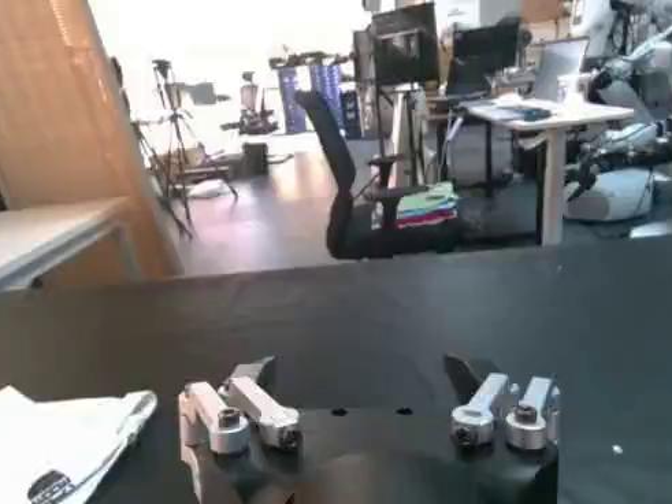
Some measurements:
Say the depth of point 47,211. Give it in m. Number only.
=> 1.305
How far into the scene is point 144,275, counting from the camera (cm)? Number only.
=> 139.8
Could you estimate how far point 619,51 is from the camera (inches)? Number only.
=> 98.9
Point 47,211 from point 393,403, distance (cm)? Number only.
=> 131.6
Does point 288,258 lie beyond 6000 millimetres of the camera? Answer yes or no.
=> No
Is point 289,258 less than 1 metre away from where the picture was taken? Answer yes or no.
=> No
